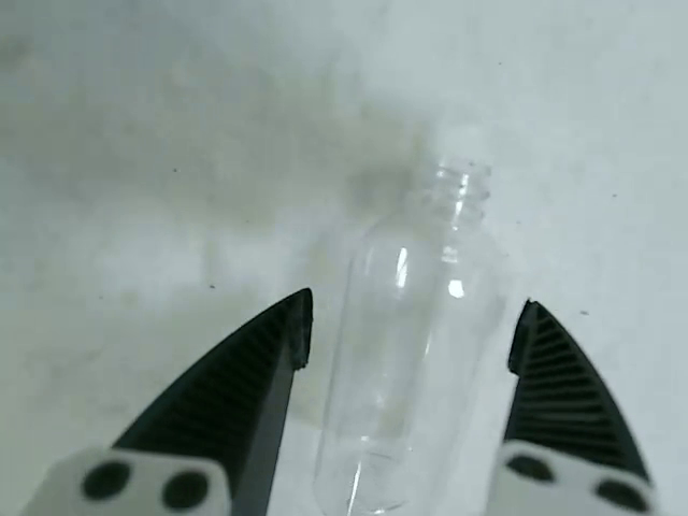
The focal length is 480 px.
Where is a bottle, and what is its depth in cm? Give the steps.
Position in the image: (424, 303)
Edge pixels: (339, 328), (481, 353)
Apparent size = √((481 - 339)² + (353 - 328)²) = 144 px
Physical size ≈ 4.9 cm
Distance from the camera = focal length · physical size / apparent size = 480 · 4.9 / 144 = 16.3 cm
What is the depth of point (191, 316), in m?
0.151
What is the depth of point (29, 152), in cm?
13.2
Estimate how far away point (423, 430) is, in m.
0.172
